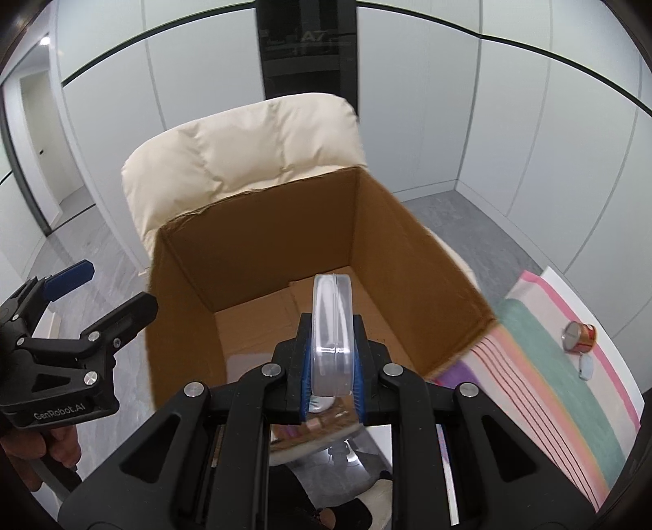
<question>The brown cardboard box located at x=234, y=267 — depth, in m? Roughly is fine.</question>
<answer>0.37 m</answer>
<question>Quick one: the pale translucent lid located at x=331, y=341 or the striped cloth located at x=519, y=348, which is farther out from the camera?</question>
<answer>the striped cloth</answer>
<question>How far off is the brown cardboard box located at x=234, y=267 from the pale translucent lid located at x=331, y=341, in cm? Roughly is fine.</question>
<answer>31 cm</answer>
